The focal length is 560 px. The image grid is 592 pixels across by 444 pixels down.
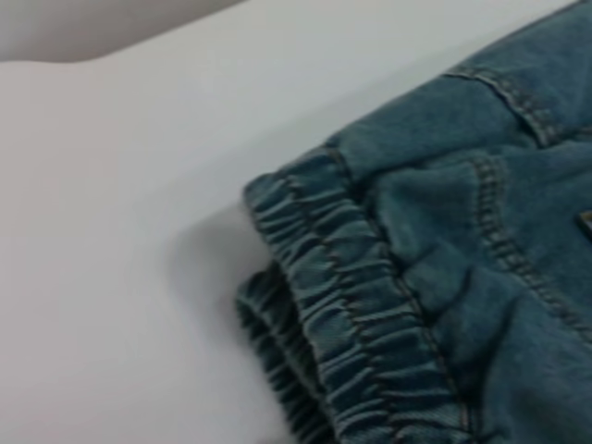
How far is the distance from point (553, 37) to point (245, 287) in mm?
170

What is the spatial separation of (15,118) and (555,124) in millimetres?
242

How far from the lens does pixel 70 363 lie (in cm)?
22.4

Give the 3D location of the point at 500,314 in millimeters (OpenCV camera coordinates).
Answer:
(75, 32, 202)

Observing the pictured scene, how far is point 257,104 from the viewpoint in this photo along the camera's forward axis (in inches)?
10.64

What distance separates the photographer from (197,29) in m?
0.29

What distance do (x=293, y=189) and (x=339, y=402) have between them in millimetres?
80

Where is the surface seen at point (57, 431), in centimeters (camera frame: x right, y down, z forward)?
(-8.7, 7.8, 21.4)

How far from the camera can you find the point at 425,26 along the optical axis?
0.940 ft

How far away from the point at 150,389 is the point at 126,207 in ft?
0.26

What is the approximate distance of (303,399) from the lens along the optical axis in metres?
0.21

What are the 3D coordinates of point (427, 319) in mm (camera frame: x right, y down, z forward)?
(49, 34, 201)

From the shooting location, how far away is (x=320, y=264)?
208 mm

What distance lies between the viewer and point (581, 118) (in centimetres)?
23.3

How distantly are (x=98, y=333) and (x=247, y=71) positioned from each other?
0.14 meters

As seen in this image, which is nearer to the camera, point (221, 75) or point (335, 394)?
point (335, 394)

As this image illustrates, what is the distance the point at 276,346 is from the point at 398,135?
0.315ft

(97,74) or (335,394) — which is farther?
(97,74)

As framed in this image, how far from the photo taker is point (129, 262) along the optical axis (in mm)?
241

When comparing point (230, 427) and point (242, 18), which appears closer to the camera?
point (230, 427)

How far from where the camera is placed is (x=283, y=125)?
0.27m
